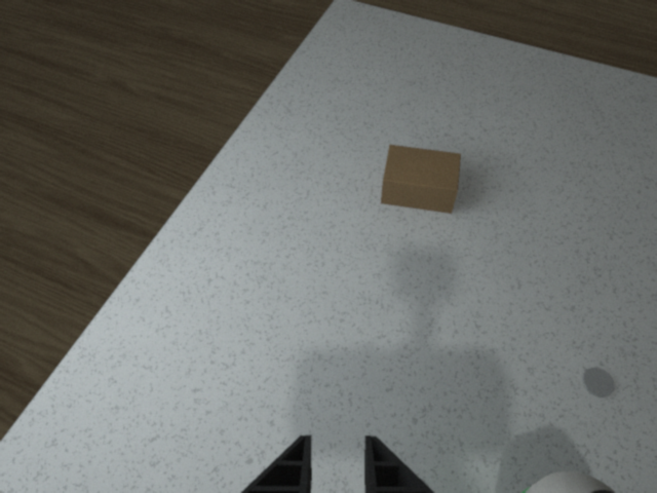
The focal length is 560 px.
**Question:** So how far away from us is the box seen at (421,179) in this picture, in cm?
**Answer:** 51.1 cm

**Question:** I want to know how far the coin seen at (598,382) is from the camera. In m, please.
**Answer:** 0.439 m

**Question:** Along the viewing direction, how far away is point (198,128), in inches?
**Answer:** 75.6 in

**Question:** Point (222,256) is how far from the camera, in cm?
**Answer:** 51.3 cm

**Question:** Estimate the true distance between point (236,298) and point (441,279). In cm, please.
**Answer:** 18.2 cm

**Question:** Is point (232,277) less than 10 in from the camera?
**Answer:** no

